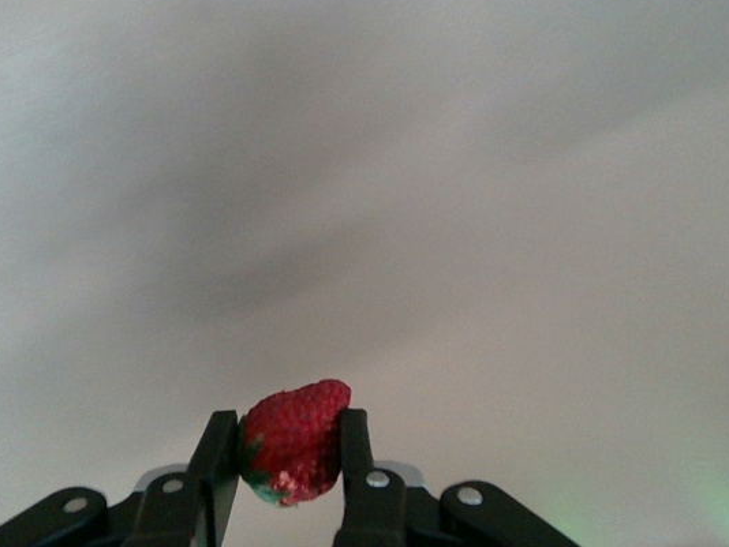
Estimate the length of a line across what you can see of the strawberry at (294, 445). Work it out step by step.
Real size ≈ 3.2 cm
Endpoints: (294, 389), (294, 505)
Size in the image = 505 - 389 = 116 px
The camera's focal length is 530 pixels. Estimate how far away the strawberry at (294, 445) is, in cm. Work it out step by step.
Depth = focal length × real size / size in the image = 530 × 3.2 / 116 = 14.6 cm
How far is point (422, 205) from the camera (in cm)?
29.2
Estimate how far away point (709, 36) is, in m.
0.244
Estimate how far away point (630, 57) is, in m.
0.250
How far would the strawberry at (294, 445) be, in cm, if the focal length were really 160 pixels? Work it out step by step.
Depth = focal length × real size / size in the image = 160 × 3.2 / 116 = 4.4 cm
